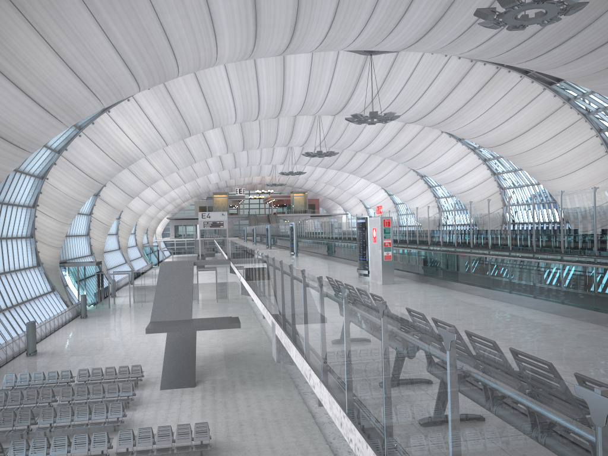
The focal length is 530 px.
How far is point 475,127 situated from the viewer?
1873 inches

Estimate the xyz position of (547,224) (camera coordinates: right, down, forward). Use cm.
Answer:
(534, -8, 1157)

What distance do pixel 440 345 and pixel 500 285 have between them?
8794mm

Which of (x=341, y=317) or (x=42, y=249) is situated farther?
(x=42, y=249)

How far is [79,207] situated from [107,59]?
907 inches

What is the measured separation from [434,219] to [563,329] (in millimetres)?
9822

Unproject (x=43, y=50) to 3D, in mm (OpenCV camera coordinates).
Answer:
(-10370, -7043, 20923)

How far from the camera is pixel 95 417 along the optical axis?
683 inches

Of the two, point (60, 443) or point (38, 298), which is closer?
point (60, 443)

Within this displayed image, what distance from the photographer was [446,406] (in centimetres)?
252

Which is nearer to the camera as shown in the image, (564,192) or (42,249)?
(564,192)

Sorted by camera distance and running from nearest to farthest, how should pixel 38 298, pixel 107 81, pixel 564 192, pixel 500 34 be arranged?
pixel 564 192 < pixel 107 81 < pixel 500 34 < pixel 38 298

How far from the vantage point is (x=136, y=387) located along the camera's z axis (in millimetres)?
22322

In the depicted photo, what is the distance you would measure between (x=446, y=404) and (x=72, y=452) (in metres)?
15.1

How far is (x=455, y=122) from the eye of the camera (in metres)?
47.5

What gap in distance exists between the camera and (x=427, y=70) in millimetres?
40917

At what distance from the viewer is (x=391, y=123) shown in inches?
2354

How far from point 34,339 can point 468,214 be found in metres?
24.9

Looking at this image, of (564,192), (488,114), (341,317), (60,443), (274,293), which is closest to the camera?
(341,317)

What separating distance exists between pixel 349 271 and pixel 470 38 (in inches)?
699

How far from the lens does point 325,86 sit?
41793 mm

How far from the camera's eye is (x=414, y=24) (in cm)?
2737

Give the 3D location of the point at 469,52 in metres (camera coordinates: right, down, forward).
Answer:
(10.04, -10.62, 31.87)
